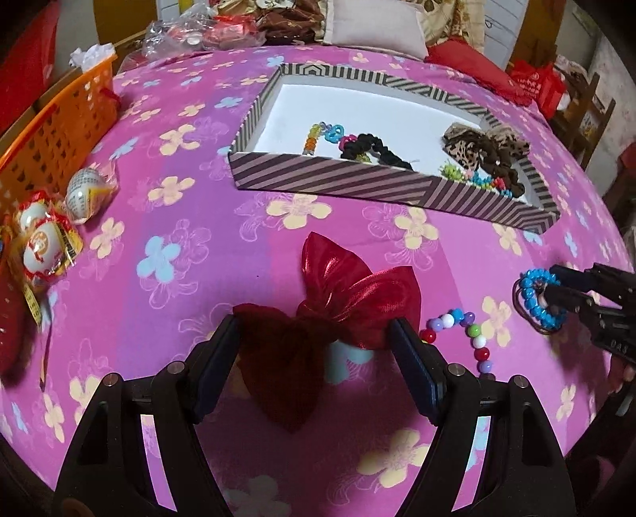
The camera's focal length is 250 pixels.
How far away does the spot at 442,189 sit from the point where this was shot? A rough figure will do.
161 millimeters
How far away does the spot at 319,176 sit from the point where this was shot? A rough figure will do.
165 millimeters
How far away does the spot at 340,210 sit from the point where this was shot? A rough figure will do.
178 millimeters
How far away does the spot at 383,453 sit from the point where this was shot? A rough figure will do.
101 millimeters
